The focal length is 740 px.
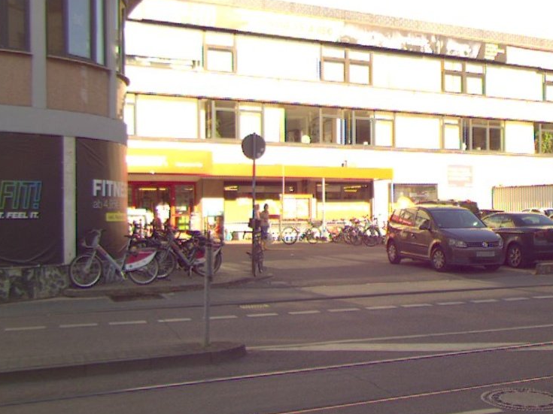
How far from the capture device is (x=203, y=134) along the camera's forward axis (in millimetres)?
33963

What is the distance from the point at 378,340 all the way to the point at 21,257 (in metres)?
8.14

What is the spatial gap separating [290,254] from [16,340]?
488 inches

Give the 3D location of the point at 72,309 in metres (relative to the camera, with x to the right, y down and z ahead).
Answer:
(-3.10, 1.54, 12.15)

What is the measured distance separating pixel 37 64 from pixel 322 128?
993 inches

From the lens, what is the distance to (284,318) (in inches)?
418

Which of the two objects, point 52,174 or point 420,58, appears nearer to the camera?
point 52,174

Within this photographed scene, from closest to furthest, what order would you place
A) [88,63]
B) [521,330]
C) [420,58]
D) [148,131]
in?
1. [521,330]
2. [88,63]
3. [148,131]
4. [420,58]

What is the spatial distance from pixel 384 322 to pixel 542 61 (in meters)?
36.1

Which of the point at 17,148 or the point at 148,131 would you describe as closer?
the point at 17,148

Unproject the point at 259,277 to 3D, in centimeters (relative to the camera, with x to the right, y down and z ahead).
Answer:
(-30, 144, 1590)

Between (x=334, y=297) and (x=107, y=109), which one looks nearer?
(x=334, y=297)

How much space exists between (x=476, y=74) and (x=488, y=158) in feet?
14.7

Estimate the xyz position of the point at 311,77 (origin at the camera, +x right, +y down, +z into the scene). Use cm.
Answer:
(173, -596, 3575)

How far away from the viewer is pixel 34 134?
47.5 ft

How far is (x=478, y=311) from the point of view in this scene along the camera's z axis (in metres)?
10.8

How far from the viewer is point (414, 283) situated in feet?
48.5

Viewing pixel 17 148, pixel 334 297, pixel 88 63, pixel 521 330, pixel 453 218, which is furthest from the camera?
pixel 453 218

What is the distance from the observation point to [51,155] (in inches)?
578

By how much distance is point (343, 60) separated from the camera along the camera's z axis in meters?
36.7

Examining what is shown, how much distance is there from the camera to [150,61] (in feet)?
109

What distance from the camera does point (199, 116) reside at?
35.0 m

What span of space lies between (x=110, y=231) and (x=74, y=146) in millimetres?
1928
